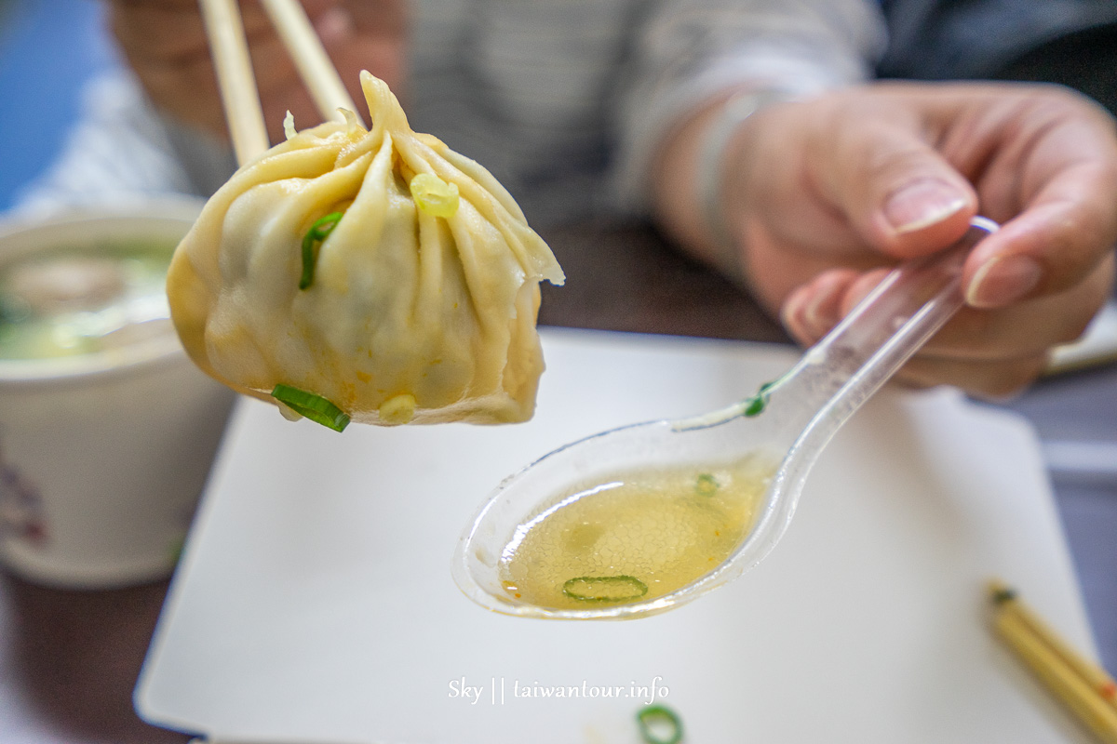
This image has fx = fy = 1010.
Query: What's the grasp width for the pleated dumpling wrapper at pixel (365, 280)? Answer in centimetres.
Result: Roughly 5.4 centimeters.
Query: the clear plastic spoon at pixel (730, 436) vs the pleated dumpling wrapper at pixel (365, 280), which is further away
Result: The clear plastic spoon.
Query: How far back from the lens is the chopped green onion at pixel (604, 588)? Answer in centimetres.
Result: Roughly 16.5 centimeters.
